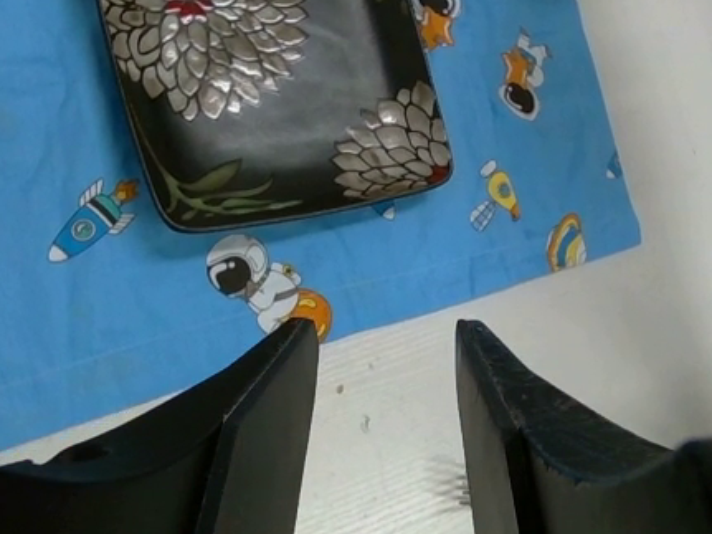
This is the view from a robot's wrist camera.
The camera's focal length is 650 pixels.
From the TCP, which is closer: the blue cloth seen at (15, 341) or the plate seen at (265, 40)? Reply in plain English. Answer: My pick is the blue cloth.
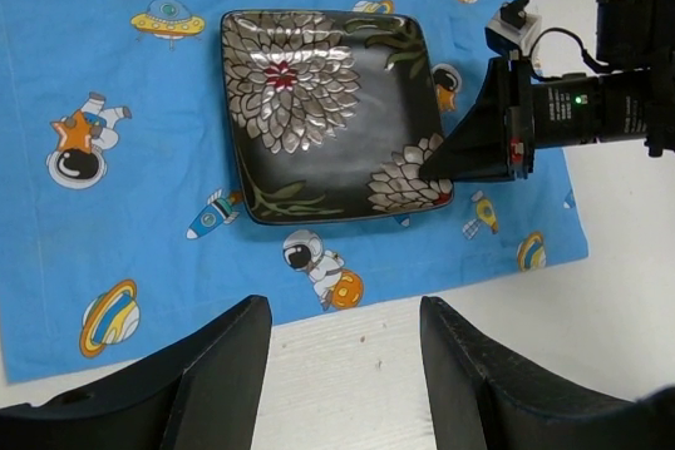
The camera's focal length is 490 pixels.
From the TCP, which is closer: the blue cloth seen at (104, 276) or the plate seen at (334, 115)? Reply in plain English. Answer: My pick is the blue cloth.
